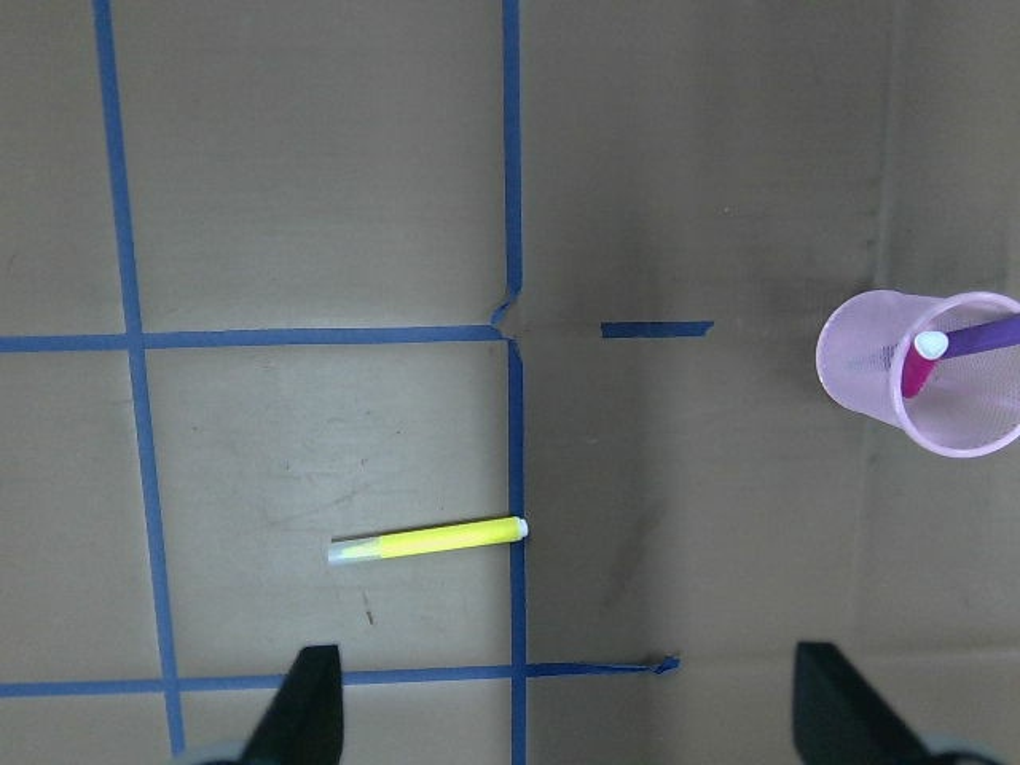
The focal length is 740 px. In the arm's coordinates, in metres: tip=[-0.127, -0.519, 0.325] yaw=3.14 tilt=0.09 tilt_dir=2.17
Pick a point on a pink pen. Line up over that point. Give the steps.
Pink pen: at (929, 346)
Going straight down, the gripper lands at: (509, 386)
Error right in the picture ≈ 0.207 m
Error up in the picture ≈ 0.036 m
Picture right, in the arm's axes = (cos(yaw), sin(yaw)) = (cos(3.14), sin(3.14)) = (-1.000, 0.002)
Picture up, in the arm's axes = (-sin(yaw), cos(yaw)) = (-0.002, -1.000)
Move = error right · picture right + error up · picture up = 0.207 · (-1.000, 0.002) + 0.036 · (-0.002, -1.000) = (-0.207, -0.036) m
New position = tip + move = (-0.127, -0.519) + (-0.207, -0.036) = (-0.334, -0.555) m
Distance to move = √((-0.207)² + (-0.036)²) = 0.210 m
Lined up before the move (within 0.02 m)? 0.210 ≥ 0.02, so no
